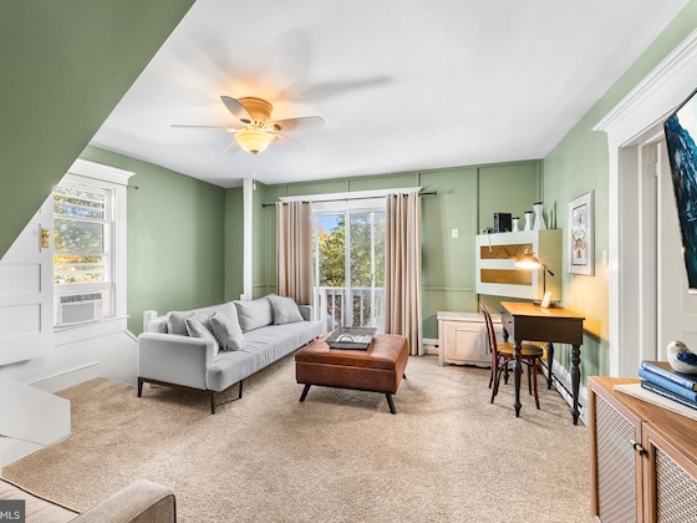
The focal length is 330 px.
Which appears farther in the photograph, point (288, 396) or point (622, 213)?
point (288, 396)

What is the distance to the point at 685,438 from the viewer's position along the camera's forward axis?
1013 millimetres

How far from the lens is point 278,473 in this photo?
1.95 m

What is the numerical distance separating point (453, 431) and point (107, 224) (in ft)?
13.1

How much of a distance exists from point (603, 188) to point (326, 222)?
11.3ft

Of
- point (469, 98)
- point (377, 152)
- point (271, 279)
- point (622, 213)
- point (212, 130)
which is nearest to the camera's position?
point (622, 213)

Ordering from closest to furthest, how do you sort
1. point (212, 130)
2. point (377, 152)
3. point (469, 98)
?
point (469, 98) → point (212, 130) → point (377, 152)

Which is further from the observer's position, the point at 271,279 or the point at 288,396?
the point at 271,279

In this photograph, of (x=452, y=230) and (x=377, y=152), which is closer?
(x=377, y=152)

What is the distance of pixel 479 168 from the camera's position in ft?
14.5

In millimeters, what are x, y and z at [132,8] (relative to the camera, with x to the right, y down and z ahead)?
(-567, -663, 856)

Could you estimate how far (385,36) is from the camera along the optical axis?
1863mm

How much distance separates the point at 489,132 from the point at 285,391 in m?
3.19

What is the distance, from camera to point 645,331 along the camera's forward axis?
2132 millimetres

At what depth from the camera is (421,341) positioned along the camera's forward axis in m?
4.50

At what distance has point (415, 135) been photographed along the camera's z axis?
3.33 meters

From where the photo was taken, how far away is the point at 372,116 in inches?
113

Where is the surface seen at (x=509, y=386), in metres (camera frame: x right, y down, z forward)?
(1.59, 1.24, 3.35)

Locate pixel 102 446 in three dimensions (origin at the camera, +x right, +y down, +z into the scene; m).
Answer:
(-1.66, 1.24, 2.18)

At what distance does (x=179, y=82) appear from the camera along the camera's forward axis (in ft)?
7.31

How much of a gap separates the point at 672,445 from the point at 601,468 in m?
0.65

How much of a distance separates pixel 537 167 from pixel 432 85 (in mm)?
2547

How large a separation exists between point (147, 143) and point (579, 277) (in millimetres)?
4354
